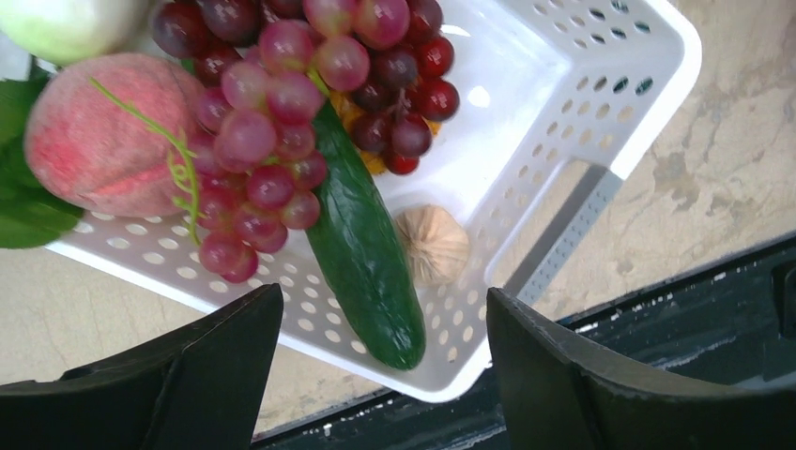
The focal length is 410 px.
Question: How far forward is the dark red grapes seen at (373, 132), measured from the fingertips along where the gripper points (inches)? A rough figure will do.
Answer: 3

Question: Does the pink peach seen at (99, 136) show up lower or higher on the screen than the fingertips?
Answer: Higher

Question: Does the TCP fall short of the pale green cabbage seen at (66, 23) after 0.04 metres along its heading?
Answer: Yes

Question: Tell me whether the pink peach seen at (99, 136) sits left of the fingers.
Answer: Yes

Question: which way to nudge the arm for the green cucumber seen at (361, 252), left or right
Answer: left

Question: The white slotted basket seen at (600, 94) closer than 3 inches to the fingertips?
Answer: No

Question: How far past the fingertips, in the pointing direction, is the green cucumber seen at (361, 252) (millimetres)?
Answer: 34

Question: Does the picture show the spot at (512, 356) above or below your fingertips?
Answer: Below

